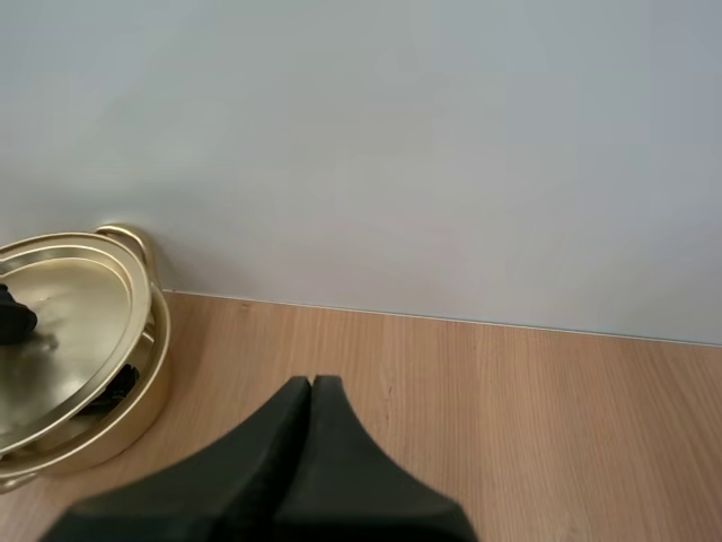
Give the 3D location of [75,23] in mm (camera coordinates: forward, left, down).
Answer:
(226, 151, -132)

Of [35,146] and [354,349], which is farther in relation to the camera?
[354,349]

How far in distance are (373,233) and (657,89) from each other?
7.41 inches

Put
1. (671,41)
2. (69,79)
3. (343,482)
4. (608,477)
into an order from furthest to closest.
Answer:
1. (608,477)
2. (69,79)
3. (671,41)
4. (343,482)

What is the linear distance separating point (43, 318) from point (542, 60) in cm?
35.7

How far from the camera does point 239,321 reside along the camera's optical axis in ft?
1.325

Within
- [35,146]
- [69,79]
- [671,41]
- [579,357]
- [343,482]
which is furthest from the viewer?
[579,357]

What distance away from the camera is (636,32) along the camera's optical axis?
199 mm

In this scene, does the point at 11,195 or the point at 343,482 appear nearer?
the point at 343,482

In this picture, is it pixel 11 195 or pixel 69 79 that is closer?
pixel 69 79

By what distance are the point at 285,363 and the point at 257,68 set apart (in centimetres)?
23.6

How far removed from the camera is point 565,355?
1.258 feet

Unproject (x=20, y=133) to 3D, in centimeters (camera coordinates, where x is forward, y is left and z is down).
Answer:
(28.9, 22.9, -9.5)

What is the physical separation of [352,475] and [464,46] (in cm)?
21.2

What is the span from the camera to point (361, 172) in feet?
0.929

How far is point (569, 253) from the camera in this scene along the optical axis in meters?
0.321

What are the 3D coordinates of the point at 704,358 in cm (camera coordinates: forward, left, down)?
(38.2, -30.1, 7.3)

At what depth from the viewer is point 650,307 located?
1.184 feet

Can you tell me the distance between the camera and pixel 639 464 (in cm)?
32.7

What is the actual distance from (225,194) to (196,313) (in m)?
0.145

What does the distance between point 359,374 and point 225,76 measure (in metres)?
0.245

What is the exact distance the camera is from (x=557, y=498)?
31.2cm

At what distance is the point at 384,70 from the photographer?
0.747ft
